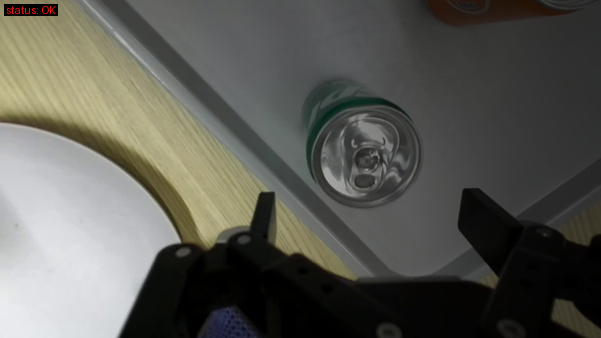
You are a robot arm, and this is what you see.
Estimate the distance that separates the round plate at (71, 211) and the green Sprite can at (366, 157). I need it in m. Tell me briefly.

About 0.253 meters apart.

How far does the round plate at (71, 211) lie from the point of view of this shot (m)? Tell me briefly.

The camera is 0.284 meters from the round plate at (71, 211).

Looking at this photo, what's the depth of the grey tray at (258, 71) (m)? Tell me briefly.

It's roughly 0.250 meters from the lens.

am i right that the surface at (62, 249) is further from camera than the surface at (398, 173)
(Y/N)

Y

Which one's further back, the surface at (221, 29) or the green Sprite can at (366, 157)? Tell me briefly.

I think the surface at (221, 29).

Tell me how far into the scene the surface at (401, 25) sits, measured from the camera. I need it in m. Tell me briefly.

0.242 meters, roughly.

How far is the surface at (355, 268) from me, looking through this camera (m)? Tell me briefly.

Depth: 0.291 meters.

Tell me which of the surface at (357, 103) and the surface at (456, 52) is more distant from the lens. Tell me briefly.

The surface at (456, 52) is further away.

